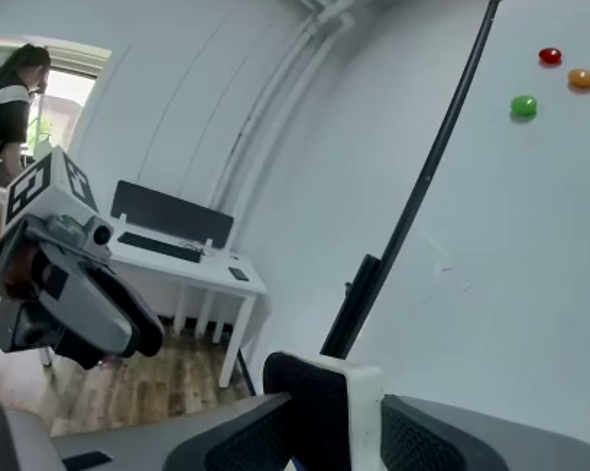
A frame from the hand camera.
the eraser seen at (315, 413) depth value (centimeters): 8.2
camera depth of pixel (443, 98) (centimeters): 70.1
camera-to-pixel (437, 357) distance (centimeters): 14.8
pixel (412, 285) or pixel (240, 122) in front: pixel (412, 285)
